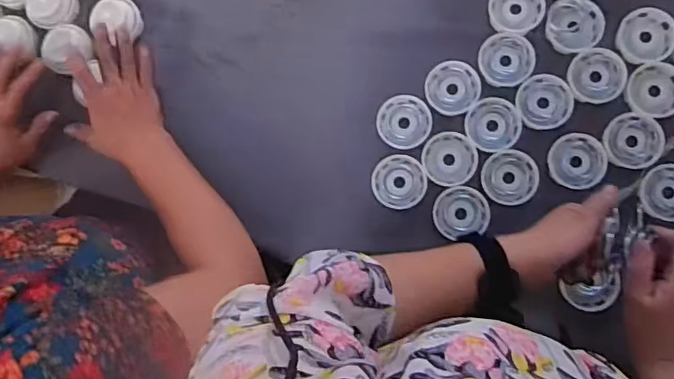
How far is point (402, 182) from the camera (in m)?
0.652
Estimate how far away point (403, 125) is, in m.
0.653
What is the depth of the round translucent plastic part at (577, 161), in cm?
62.4
